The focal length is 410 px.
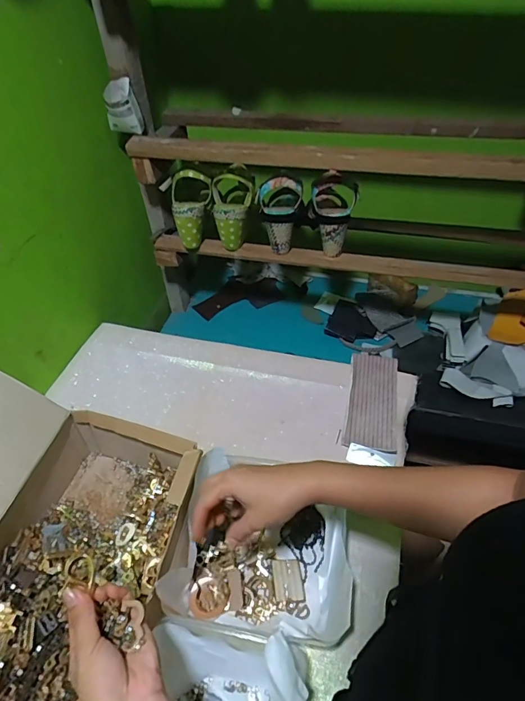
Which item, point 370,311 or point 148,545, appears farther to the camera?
point 370,311

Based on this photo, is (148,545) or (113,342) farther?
(113,342)

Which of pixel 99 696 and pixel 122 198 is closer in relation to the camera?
pixel 99 696

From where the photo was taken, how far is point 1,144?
607 mm

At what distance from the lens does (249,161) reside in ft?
2.31

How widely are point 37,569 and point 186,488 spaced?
20.0 centimetres

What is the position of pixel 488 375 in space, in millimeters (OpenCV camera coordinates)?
(474, 53, 870)

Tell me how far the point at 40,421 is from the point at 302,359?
1.417 feet

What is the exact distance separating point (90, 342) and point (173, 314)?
30.9cm

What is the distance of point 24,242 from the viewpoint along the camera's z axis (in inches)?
25.07

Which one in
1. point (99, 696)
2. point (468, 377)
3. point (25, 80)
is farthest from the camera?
point (468, 377)

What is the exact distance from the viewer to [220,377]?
743mm

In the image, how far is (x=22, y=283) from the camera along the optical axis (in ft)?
2.12

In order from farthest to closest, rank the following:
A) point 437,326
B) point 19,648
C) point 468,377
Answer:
1. point 437,326
2. point 468,377
3. point 19,648

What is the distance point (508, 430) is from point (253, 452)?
521mm

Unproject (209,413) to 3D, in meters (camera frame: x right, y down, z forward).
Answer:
(-0.089, 0.106, 0.701)

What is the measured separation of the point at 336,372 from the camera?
2.418ft

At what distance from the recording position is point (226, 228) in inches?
31.10

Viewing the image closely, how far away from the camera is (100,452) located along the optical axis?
64.1 cm

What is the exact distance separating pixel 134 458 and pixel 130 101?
60.4cm

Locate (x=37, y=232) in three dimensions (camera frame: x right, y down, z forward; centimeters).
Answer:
(-35.5, -18.6, 65.3)

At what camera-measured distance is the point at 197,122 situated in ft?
2.80

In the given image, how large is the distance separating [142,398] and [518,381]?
74.6 centimetres
